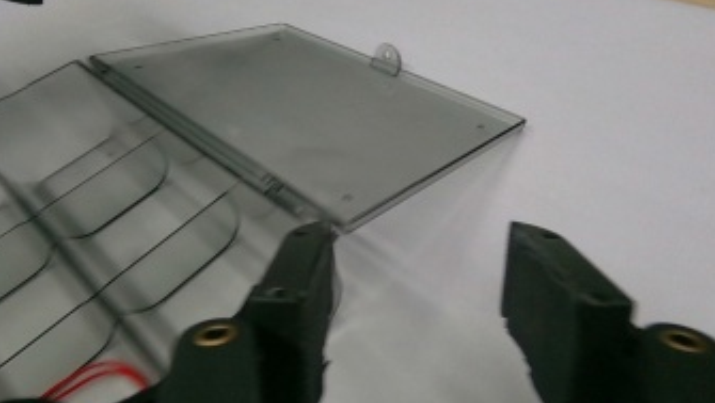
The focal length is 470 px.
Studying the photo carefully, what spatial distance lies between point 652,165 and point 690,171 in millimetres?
15

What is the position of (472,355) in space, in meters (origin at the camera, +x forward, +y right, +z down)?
(0.155, 0.039, 0.053)

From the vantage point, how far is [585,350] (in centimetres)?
6.9

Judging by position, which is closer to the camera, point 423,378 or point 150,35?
point 423,378

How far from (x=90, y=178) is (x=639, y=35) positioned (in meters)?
0.31

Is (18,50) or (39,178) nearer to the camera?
(39,178)

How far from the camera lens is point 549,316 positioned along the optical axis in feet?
0.26

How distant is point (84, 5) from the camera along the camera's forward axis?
15.54 inches

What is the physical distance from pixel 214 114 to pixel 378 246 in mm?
132

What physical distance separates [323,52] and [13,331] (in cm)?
21.4

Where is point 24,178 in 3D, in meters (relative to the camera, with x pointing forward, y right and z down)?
(0.254, -0.179, -0.012)

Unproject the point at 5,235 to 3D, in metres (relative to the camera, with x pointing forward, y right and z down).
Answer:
(0.227, -0.169, 0.017)

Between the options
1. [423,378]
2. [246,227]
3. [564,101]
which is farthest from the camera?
[564,101]

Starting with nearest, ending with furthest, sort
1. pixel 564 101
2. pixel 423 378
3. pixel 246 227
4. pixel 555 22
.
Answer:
pixel 423 378
pixel 246 227
pixel 564 101
pixel 555 22

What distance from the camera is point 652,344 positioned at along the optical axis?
0.205 ft

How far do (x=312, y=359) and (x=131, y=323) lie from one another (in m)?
0.14

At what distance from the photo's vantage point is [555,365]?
7.5 cm

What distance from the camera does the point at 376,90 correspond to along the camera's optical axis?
0.851 feet

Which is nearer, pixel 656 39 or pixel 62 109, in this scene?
pixel 656 39

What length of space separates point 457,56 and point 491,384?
0.19 metres

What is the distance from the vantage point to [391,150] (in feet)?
0.74

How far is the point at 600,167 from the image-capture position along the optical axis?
202 mm

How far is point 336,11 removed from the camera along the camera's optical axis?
325 mm
